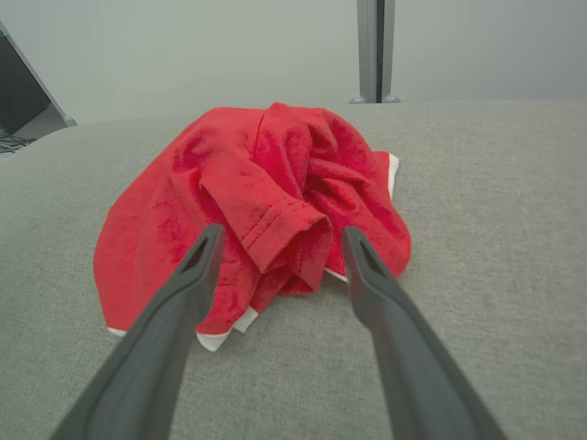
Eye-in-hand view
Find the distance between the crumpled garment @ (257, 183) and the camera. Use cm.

Roughly 14.3 cm

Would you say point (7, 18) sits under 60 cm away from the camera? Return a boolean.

False

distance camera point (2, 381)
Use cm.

Roughly 19.4 cm

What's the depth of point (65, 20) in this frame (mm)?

Roughly 729 mm

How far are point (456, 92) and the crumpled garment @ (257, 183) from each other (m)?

Roughly 0.616 m

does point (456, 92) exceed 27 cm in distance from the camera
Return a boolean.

True

